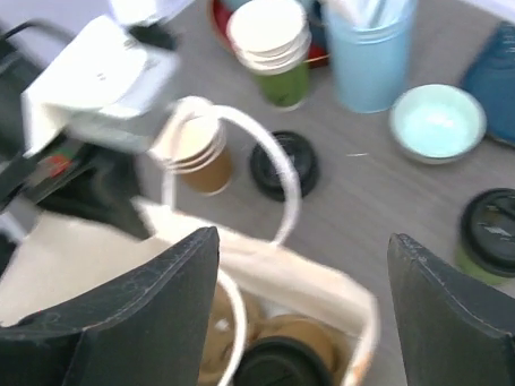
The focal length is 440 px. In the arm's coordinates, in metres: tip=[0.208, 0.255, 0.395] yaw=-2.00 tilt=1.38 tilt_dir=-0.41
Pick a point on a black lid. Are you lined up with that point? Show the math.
Black lid: pixel (507, 229)
Spot straight below the gripper: (354, 377)
Error right in the image ≈ 0.152 m
Error up in the image ≈ 0.112 m
Image right, in the arm's axes = (cos(yaw), sin(yaw)) = (cos(-2.00), sin(-2.00)) = (-0.416, -0.909)
Image up, in the arm's axes = (-sin(yaw), cos(yaw)) = (0.909, -0.416)
Move = error right · image right + error up · image up = 0.152 · (-0.416, -0.909) + 0.112 · (0.909, -0.416) = (0.039, -0.185) m
New position = tip + move = (0.208, 0.255) + (0.039, -0.185) = (0.247, 0.070) m
Distance to move = √(0.039² + (-0.185)²) = 0.189 m
Lined up (within 0.02 m)? 0.189 ≥ 0.02, so no
